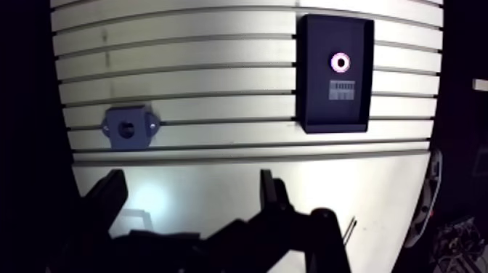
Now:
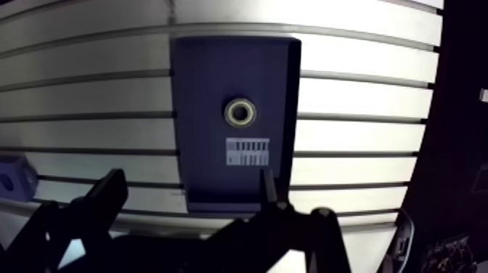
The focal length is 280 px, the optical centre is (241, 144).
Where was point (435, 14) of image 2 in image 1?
[438, 8]
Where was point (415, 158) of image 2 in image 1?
[435, 100]
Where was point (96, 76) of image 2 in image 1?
[238, 36]
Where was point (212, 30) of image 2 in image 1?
[321, 13]
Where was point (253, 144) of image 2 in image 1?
[345, 84]
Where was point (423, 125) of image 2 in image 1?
[438, 77]
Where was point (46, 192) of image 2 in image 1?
[163, 139]
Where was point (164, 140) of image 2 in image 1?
[287, 83]
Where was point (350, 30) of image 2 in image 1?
[393, 17]
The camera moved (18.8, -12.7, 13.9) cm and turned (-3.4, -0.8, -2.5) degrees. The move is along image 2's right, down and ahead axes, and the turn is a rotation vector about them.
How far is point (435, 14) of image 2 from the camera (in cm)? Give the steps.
In image 1: (438, 8)
Lens distortion: too large to triangulate
Depth by eye ≈ 25.7 cm
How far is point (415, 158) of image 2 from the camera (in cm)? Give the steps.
In image 1: (435, 100)
Lens distortion: too large to triangulate
Depth by eye ≈ 34.3 cm
